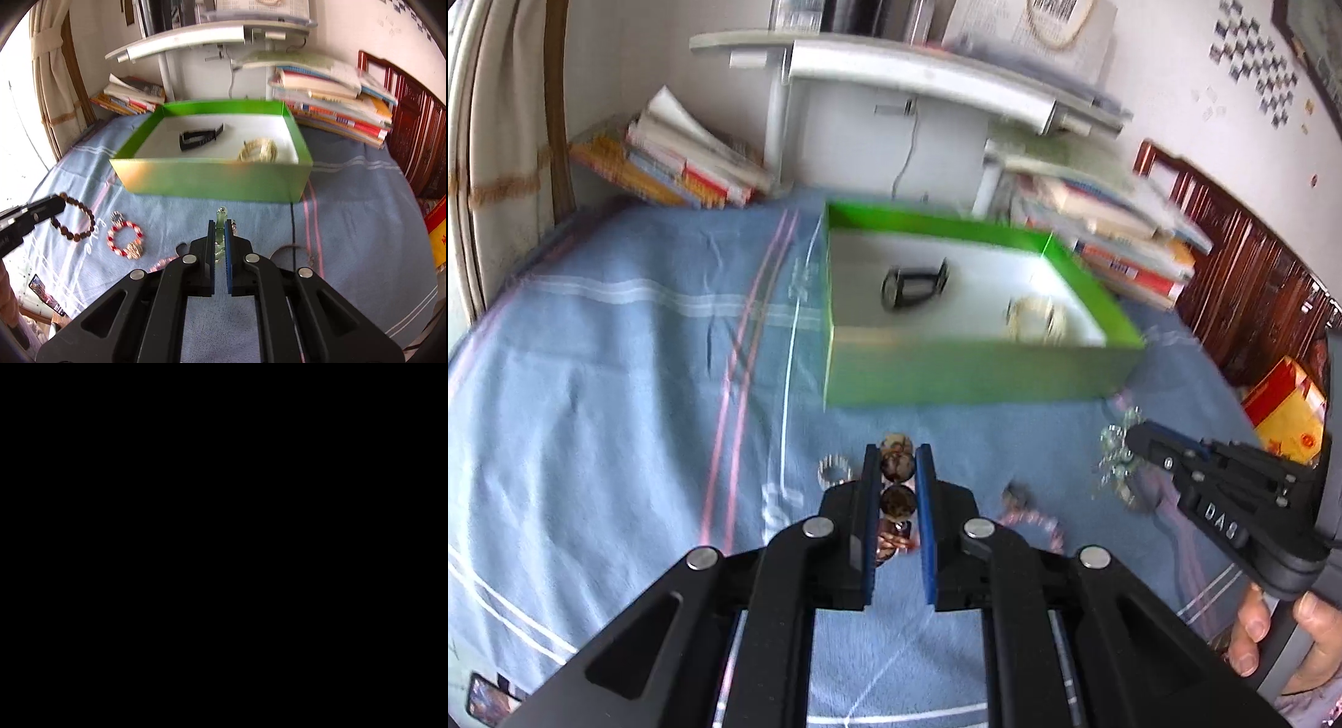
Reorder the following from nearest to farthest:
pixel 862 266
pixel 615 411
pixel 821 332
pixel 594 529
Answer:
pixel 594 529 < pixel 615 411 < pixel 821 332 < pixel 862 266

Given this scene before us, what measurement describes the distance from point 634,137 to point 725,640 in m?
0.504

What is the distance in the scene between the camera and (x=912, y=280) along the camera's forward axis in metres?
0.377

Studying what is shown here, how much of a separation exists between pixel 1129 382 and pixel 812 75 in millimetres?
438

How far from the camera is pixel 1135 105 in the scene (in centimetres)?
49.2

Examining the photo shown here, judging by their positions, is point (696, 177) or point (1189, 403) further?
point (696, 177)

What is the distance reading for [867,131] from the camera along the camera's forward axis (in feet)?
1.765

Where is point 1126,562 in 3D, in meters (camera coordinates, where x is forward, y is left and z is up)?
(0.213, -0.172, -0.148)

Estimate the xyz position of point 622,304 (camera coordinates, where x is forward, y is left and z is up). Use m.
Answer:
(0.294, 0.266, 0.057)

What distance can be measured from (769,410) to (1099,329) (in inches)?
12.70

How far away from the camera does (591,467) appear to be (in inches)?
7.38

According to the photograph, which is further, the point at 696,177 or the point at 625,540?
the point at 696,177

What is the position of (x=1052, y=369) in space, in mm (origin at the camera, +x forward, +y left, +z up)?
(277, -123, -5)

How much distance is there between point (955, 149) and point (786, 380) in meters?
0.517

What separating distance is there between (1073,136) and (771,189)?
1.790 feet

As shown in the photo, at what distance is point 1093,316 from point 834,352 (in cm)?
28.4

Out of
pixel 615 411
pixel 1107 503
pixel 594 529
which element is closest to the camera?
pixel 594 529

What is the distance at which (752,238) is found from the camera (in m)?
0.411

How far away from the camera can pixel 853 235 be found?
382mm

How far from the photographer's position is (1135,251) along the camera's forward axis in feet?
1.422

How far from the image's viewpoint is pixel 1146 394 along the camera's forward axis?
0.351 m

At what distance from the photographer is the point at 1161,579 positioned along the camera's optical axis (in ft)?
0.661

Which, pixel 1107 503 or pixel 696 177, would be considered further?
pixel 696 177
